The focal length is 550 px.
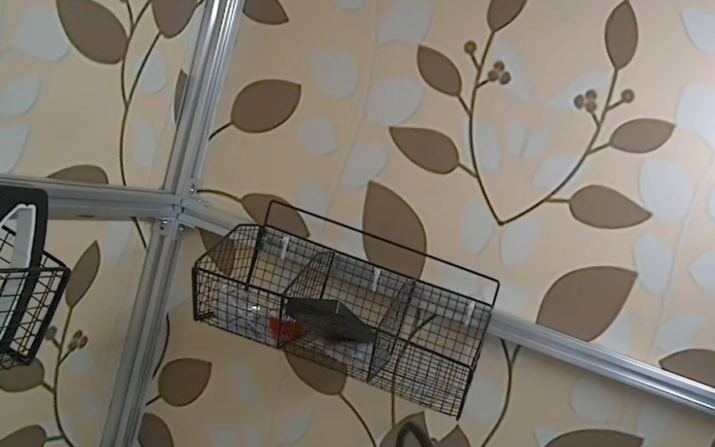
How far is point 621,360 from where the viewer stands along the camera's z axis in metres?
0.686

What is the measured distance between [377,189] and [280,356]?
287 mm

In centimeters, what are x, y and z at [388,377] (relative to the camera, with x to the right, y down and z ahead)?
(4.9, 21.0, 77.7)

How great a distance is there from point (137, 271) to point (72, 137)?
238 millimetres

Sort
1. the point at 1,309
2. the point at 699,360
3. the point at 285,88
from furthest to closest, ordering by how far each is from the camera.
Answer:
the point at 285,88, the point at 699,360, the point at 1,309

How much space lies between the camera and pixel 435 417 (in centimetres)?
78.8

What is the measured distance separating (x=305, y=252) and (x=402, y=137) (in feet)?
0.690

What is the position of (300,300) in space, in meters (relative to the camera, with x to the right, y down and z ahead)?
(-0.062, 0.088, 0.663)

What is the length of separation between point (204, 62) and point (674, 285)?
73.7 centimetres

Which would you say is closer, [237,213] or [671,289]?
[671,289]

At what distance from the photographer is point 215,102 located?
88.8 cm

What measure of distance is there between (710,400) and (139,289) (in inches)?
33.02

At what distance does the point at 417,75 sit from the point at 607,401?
515mm

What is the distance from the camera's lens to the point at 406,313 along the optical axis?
0.767 m

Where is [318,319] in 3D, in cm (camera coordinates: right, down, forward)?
(-4.2, 11.1, 67.1)

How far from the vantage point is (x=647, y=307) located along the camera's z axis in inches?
27.38

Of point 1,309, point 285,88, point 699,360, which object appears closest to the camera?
point 1,309

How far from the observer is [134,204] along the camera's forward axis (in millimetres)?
797

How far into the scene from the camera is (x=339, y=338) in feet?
2.283

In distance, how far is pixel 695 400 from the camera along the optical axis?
25.81 inches

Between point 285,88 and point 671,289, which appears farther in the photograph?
point 285,88

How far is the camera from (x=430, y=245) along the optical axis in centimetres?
78.7
